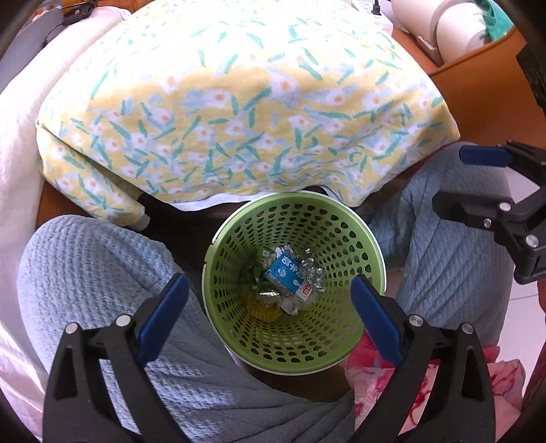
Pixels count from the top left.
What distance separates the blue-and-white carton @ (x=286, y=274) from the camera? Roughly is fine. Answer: Approx. 445 millimetres
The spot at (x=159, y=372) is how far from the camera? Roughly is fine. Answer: Approx. 94 millimetres
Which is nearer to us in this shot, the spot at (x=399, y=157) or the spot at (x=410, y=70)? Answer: The spot at (x=410, y=70)
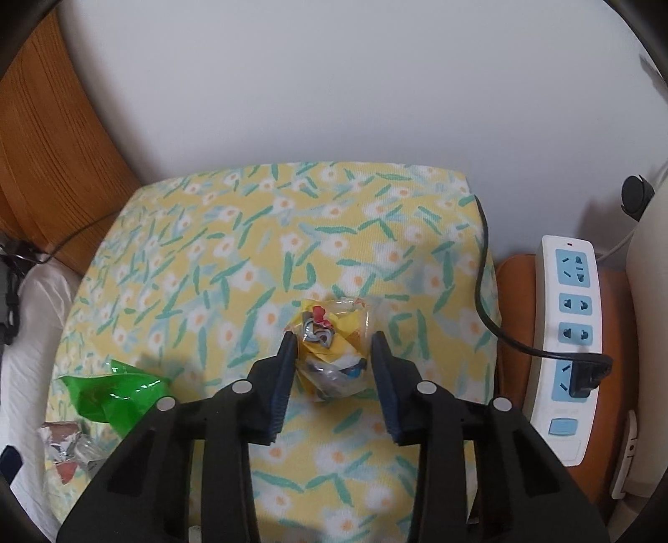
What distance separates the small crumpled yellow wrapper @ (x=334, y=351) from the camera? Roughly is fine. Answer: Approx. 109 millimetres
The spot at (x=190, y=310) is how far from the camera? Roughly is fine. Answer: Approx. 159 millimetres
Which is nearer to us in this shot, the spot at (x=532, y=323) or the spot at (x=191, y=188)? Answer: The spot at (x=532, y=323)
